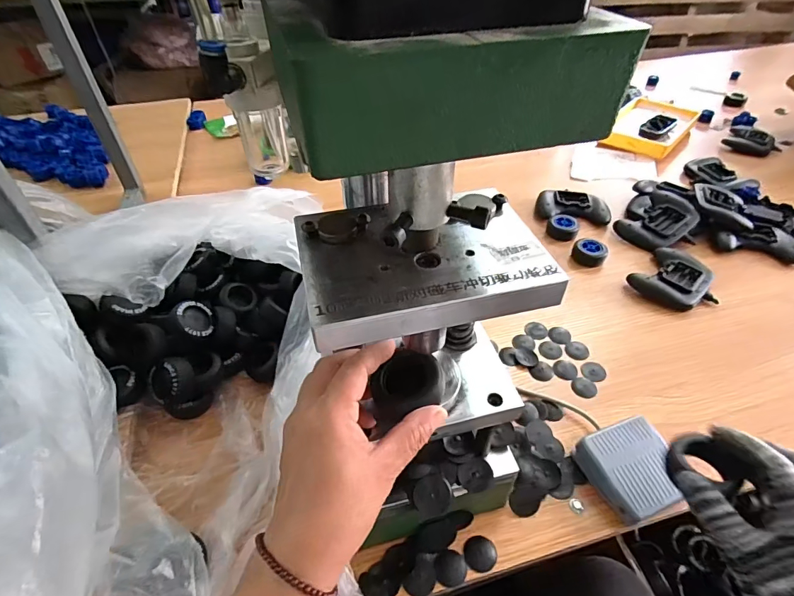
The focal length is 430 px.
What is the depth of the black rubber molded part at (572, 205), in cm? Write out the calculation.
Edges: (534, 205), (611, 212)
Actual span: about 14.3 cm
Span in pixels = sqrt((611 - 534)^2 + (212 - 205)^2) = 77 px
Depth = focal length * actual span / span in pixels = 430 * 14.3 / 77 = 79.9 cm
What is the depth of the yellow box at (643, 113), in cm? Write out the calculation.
Edges: (599, 144), (699, 112)
Actual span: about 25.5 cm
Span in pixels = sqrt((699 - 599)^2 + (144 - 112)^2) = 105 px
Depth = focal length * actual span / span in pixels = 430 * 25.5 / 105 = 104.4 cm
